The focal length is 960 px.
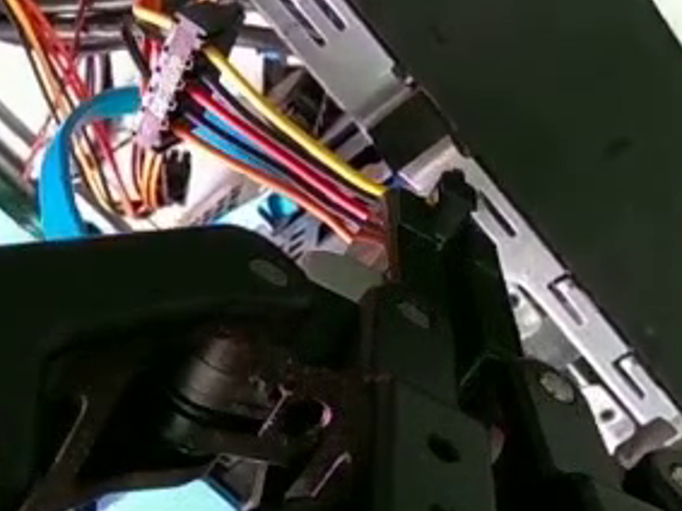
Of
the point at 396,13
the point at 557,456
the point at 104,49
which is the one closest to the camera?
the point at 557,456

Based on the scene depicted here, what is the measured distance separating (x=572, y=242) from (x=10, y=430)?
0.374ft

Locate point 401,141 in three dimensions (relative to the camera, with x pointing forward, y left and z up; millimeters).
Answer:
(162, -10, 19)

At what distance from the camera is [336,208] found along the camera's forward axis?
16.5cm

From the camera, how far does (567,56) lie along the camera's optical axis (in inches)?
5.92

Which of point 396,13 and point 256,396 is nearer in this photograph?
point 256,396

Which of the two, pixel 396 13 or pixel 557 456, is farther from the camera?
pixel 396 13

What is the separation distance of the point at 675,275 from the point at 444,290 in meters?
0.059

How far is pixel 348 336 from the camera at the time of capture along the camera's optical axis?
0.389 feet

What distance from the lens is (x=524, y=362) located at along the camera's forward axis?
0.416 feet

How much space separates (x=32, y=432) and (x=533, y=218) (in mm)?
108

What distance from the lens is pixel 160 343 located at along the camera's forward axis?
0.324ft

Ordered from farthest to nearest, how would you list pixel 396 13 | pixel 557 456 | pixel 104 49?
1. pixel 104 49
2. pixel 396 13
3. pixel 557 456

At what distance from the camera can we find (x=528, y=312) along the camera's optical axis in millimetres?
187

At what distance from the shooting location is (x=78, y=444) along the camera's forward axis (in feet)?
0.314

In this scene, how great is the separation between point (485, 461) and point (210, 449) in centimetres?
3.3

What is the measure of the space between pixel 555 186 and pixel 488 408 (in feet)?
0.164

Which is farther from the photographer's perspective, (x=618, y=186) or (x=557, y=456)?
(x=618, y=186)

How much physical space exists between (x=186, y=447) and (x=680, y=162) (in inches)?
3.82

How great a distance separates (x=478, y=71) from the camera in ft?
0.498

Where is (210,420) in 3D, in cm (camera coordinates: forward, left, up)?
(10.9, 1.5, -1.9)

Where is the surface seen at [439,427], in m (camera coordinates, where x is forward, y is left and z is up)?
(0.095, -0.010, -0.017)

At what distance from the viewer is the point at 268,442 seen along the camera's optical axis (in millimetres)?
111
